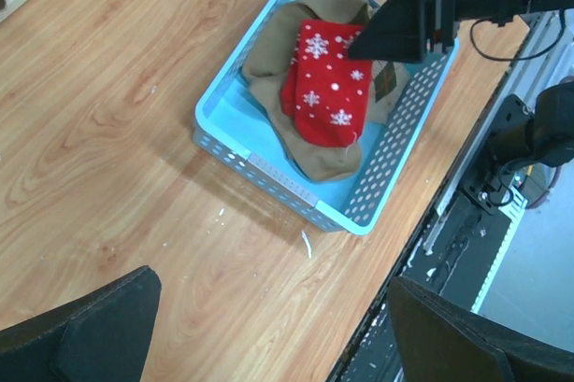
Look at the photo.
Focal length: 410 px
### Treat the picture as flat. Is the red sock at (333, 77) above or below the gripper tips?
In the picture, the red sock at (333, 77) is above the gripper tips.

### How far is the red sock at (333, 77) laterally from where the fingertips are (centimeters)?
Around 5.8 cm to the right.

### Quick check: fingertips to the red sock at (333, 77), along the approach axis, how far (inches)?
Approximately 12.3 in.

